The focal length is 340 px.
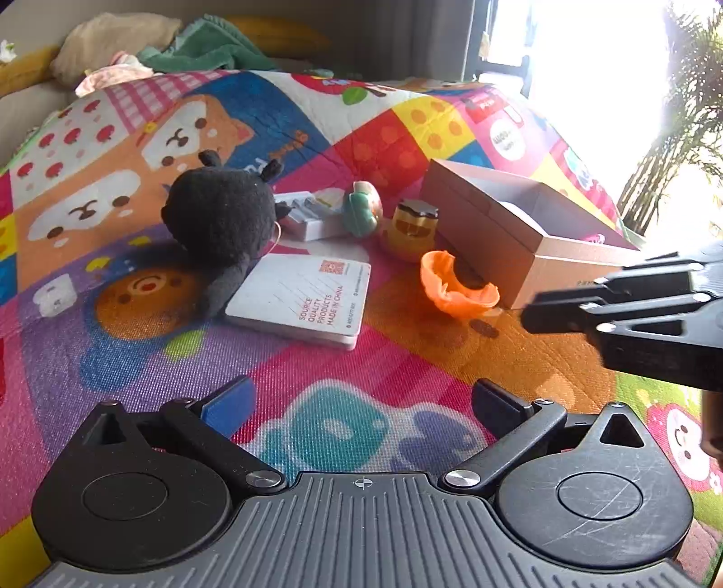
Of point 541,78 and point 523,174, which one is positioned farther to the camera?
point 541,78

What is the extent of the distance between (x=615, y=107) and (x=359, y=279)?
2603 millimetres

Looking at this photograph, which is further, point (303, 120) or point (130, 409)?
point (303, 120)

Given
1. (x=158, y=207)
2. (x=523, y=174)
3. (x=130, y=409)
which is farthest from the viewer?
(x=523, y=174)

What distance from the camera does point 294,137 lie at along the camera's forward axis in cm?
37.8

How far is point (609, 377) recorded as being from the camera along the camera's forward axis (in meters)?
0.21

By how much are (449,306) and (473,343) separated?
0.103ft

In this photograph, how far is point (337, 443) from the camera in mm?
142

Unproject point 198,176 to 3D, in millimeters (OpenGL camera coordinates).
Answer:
(-115, 86, -207)

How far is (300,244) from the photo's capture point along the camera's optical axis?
284 mm

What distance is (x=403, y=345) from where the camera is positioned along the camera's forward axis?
20.3cm

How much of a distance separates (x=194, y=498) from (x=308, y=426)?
0.10m

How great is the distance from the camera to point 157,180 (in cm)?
32.8

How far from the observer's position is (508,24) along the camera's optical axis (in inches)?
82.80

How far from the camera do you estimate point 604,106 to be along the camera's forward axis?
1.66 meters

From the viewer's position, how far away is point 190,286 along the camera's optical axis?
0.688 ft

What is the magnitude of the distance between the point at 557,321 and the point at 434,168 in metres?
0.27

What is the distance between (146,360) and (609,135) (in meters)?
2.71

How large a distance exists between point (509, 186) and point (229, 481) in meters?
0.46

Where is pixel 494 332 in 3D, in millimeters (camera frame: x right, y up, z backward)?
(95, -25, -229)

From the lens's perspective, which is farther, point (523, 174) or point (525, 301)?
point (523, 174)

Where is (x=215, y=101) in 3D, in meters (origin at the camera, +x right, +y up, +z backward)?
(-0.193, 0.259, -0.359)

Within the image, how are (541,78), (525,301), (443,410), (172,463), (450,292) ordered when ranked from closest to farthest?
(172,463) → (443,410) → (450,292) → (525,301) → (541,78)
